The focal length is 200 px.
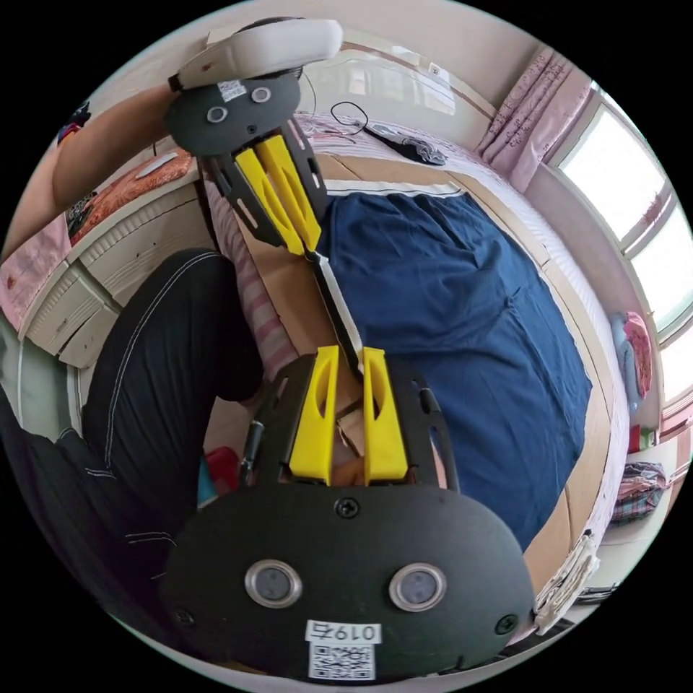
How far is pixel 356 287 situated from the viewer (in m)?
0.267

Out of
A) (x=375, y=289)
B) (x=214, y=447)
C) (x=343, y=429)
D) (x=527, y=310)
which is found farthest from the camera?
(x=214, y=447)

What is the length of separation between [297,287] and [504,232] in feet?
2.375

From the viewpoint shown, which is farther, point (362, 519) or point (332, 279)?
point (332, 279)

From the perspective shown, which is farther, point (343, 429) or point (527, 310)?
point (527, 310)

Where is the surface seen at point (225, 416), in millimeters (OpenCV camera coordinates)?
(-617, 317, 890)

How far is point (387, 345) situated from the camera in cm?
25.2

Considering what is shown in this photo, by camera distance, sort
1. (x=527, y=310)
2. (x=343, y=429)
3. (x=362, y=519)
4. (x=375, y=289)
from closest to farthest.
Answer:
1. (x=362, y=519)
2. (x=343, y=429)
3. (x=375, y=289)
4. (x=527, y=310)

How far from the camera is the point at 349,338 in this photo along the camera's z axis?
241 millimetres

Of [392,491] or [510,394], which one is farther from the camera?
[510,394]

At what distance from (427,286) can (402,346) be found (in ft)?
0.388

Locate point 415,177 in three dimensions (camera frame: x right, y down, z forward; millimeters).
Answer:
(230, -591, 504)

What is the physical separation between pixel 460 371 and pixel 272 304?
281 millimetres

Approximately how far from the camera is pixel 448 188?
0.492m

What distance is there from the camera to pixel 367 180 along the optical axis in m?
0.416

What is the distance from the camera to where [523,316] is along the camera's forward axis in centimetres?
34.8

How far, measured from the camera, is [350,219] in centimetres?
30.8

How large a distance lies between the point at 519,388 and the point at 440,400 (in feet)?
0.618

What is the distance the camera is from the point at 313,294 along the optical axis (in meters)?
0.267

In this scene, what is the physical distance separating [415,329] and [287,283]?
189 millimetres

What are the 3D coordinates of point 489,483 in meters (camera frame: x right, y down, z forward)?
(0.204, 0.186, 0.211)

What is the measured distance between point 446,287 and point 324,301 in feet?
0.679

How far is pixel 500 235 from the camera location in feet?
1.569
